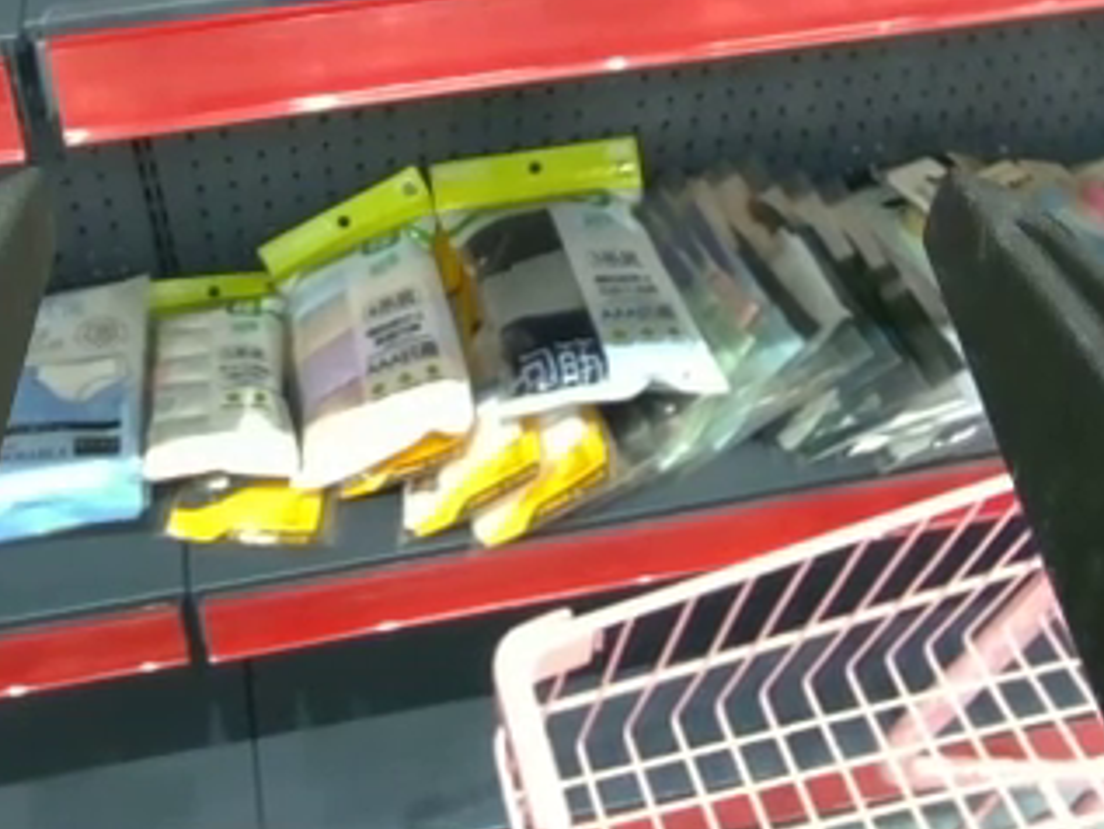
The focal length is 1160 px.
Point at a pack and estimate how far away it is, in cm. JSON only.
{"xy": [381, 377], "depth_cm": 76.6}
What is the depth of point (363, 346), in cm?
79.2
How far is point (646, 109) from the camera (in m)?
0.92
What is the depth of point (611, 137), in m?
0.92
